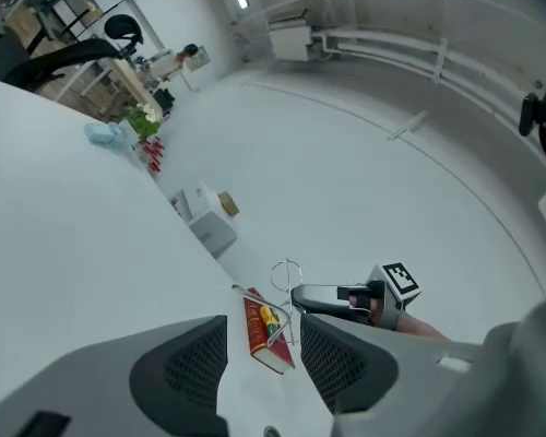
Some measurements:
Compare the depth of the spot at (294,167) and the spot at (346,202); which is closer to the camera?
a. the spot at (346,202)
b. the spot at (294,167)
a. the spot at (346,202)
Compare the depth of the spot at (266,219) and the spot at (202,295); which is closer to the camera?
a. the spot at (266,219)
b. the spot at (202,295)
b. the spot at (202,295)
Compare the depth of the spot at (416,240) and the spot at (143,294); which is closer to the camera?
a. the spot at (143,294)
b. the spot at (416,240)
a. the spot at (143,294)
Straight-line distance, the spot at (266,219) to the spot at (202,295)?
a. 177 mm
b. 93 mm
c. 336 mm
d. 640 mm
d. 640 mm
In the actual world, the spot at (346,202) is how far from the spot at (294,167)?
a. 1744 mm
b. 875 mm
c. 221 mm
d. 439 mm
d. 439 mm
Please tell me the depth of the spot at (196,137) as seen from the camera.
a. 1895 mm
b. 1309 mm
a. 1895 mm
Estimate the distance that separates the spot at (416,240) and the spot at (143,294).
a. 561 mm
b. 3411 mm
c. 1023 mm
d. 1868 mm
c. 1023 mm
